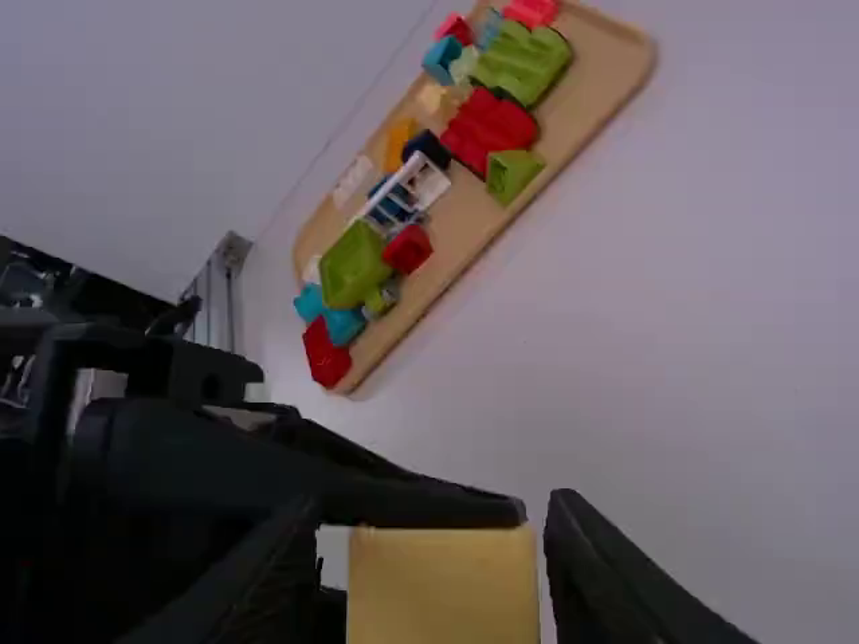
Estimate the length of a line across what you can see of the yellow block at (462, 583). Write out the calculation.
True span ≈ 3.3 cm
Edges: (348, 583), (536, 583)
Span in pixels = 536 − 348 = 188 px
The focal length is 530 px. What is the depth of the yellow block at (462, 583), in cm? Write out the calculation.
Distance from the camera = focal length × true span ÷ span in pixels = 530 × 3.3 ÷ 188 = 9.3 cm
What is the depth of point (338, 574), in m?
0.39
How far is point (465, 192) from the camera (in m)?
0.45
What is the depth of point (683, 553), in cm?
24.0
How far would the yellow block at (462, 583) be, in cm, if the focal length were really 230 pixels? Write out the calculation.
Distance from the camera = focal length × true span ÷ span in pixels = 230 × 3.3 ÷ 188 = 4.0 cm
